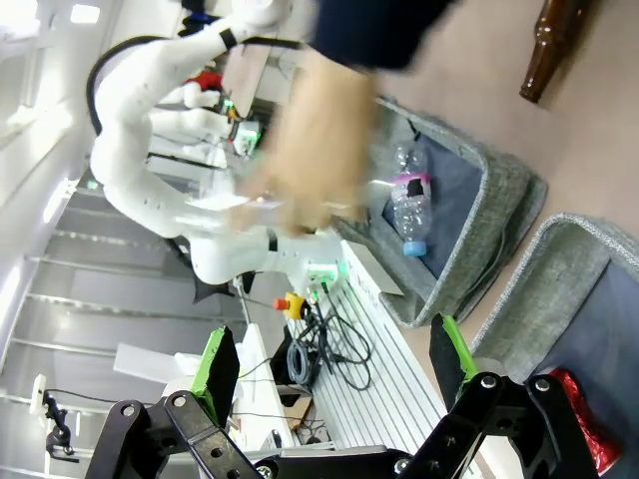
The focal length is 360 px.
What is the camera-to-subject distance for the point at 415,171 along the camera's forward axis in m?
0.559

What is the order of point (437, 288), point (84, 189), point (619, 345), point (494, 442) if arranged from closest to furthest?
point (619, 345) → point (494, 442) → point (437, 288) → point (84, 189)

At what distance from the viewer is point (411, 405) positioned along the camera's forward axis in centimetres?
68.0

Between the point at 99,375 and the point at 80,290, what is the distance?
0.922 metres

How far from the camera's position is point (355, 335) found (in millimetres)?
887

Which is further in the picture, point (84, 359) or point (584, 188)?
point (84, 359)

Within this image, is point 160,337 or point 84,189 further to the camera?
point 84,189

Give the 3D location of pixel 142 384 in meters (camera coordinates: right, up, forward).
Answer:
(-1.531, -1.195, 2.748)

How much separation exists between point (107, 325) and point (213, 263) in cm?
276.9

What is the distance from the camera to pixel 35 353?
7.593 ft

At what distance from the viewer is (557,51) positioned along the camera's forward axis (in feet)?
1.020

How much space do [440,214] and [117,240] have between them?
13.254 ft

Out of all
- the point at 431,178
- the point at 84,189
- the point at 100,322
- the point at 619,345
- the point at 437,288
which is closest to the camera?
the point at 619,345

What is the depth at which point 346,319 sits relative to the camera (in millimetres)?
929

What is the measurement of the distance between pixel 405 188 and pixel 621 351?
389 mm

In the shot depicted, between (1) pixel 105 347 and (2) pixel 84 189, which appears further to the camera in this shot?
(2) pixel 84 189

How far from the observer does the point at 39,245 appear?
287.9cm

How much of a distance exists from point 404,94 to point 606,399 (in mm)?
567

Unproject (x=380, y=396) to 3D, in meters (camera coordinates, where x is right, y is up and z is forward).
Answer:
(0.137, -0.338, 0.767)

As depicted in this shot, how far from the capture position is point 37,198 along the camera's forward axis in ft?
9.022

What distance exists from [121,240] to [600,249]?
429.8 cm

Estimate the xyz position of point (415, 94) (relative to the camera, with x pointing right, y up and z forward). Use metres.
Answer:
(0.166, 0.263, 0.582)

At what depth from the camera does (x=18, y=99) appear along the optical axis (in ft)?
6.470
